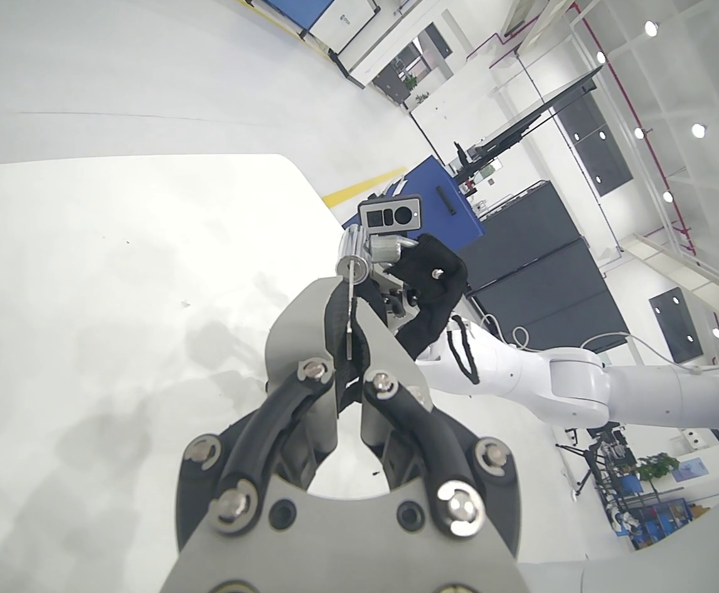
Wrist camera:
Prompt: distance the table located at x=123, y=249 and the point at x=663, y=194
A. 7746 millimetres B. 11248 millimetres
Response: A.

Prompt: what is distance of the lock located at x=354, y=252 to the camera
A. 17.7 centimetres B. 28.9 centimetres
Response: A.

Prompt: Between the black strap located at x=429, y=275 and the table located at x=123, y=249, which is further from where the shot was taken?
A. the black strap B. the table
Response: B.

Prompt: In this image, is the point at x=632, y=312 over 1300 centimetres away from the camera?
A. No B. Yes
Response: A.

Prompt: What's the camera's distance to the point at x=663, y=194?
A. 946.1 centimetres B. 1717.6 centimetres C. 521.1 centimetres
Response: C.

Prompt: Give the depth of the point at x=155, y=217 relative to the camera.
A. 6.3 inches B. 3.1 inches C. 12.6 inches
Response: C.

